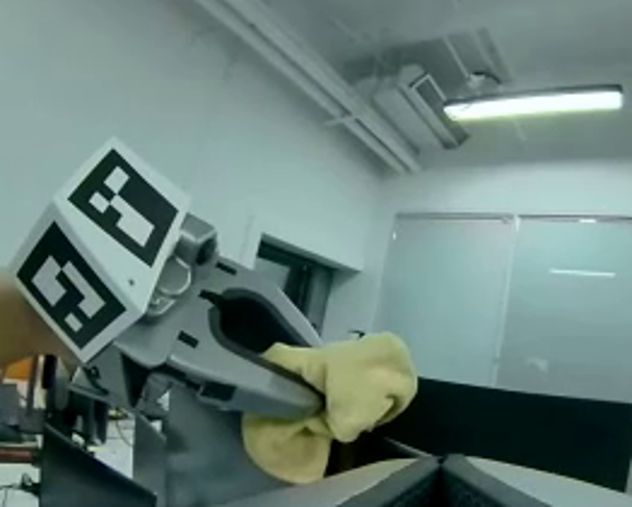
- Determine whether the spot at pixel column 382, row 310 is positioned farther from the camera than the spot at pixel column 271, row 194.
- Yes
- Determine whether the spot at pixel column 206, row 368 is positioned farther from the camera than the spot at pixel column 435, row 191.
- No
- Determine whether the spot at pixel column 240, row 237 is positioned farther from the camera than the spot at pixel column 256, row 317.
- Yes
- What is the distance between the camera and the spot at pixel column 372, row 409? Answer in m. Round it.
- It's about 0.2 m away.
